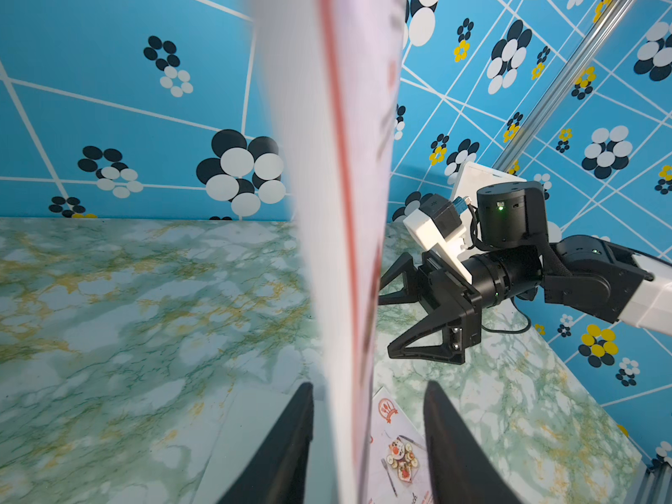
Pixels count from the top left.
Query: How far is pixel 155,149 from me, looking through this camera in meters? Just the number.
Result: 0.460
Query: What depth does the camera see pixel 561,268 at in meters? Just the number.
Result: 0.281
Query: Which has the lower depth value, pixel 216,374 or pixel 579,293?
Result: pixel 579,293
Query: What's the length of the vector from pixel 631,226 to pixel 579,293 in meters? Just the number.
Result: 0.537
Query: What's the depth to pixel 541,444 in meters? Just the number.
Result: 0.502
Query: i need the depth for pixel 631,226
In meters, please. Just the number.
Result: 0.584
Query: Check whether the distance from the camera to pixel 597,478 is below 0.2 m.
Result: no
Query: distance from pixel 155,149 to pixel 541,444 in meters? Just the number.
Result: 0.817
